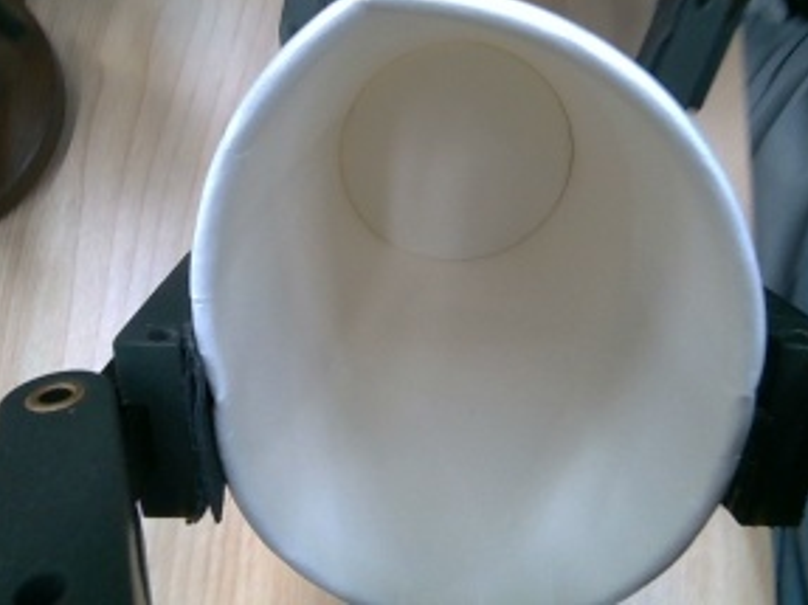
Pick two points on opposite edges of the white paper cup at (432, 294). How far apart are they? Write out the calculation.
Real size ≈ 6.2 cm
Edge pixels: (192, 294), (761, 294)
Size in the image = 761 - 192 = 569 px
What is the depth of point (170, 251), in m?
0.20
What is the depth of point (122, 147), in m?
0.21
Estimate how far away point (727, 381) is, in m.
0.07
